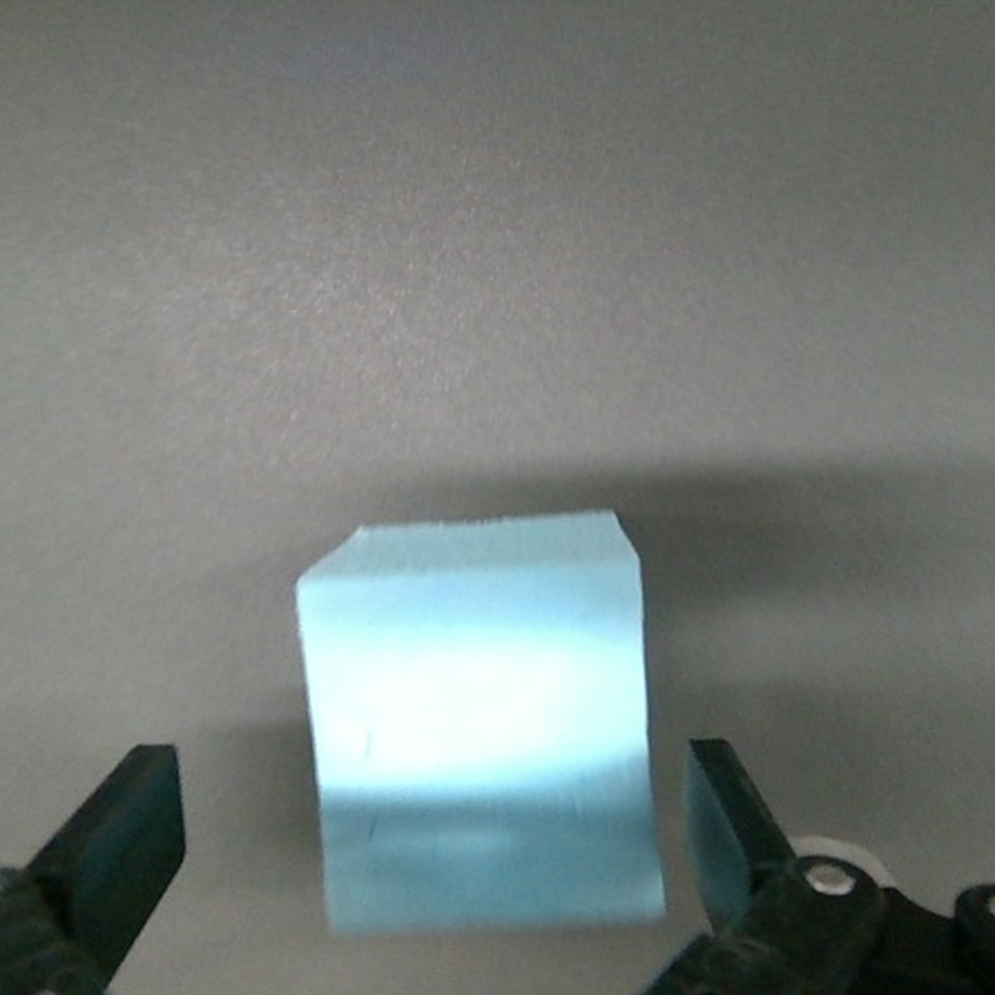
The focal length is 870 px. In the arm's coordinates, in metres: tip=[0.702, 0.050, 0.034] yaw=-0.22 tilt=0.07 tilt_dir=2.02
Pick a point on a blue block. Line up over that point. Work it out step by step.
Blue block: at (480, 723)
Where the gripper would land: (436, 798)
Error right in the picture ≈ 0.010 m
Error up in the picture ≈ 0.024 m
Picture right, in the arm's axes = (cos(yaw), sin(yaw)) = (cos(-0.22), sin(-0.22)) = (0.976, -0.218)
Picture up, in the arm's axes = (-sin(yaw), cos(yaw)) = (0.218, 0.976)
Move = error right × picture right + error up × picture up = 0.010 × (0.976, -0.218) + 0.024 × (0.218, 0.976) = (0.015, 0.021) m
Goal = tip + move = (0.702, 0.050) + (0.015, 0.021) = (0.717, 0.071) m
Length of the move = √(0.015² + 0.021²) = 0.026 m
Already lined up (within 0.02 m)? 0.026 ≥ 0.02, so no
